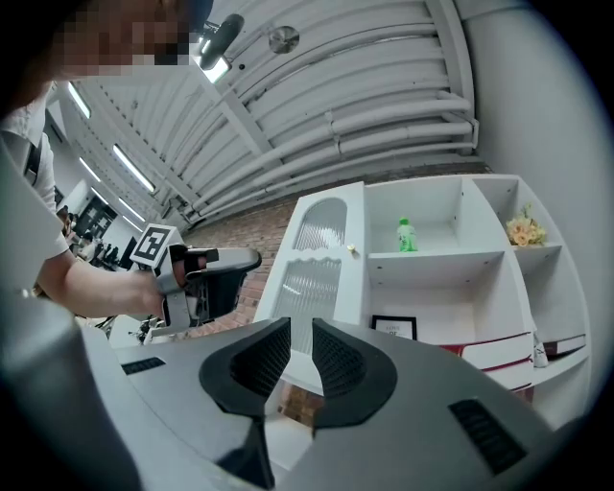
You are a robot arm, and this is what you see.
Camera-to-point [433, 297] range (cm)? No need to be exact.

39

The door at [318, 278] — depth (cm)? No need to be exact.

39

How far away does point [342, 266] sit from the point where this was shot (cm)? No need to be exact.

37

